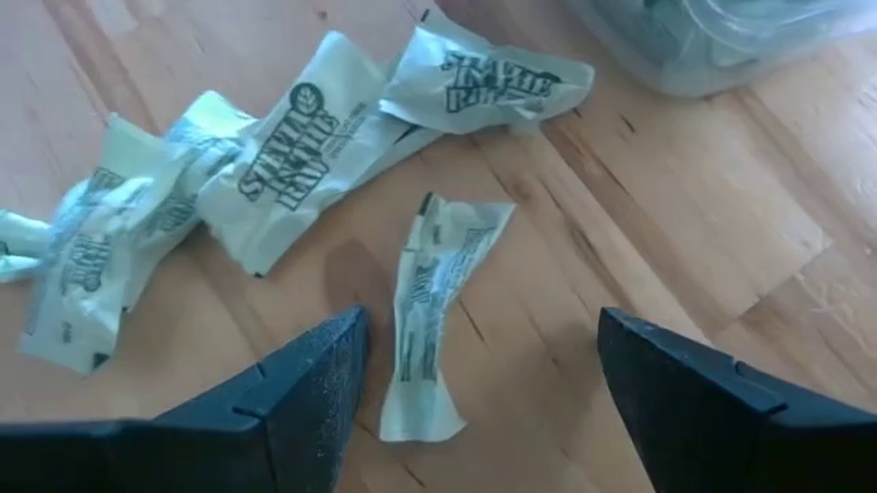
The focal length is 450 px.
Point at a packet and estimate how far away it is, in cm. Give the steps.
Location: (458, 228)
Opposite edges: (410, 440), (464, 203)
Size in pixels = √((464 - 410)² + (440 - 203)²) = 243 px
Actual size ≈ 6.0 cm
Distance from the camera = focal length × actual size / size in pixels = 450 × 6.0 / 243 = 11.1 cm
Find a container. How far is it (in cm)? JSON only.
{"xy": [692, 45], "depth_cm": 11.4}
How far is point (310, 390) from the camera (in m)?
0.073
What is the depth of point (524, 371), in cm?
10.9
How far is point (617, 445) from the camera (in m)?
0.105
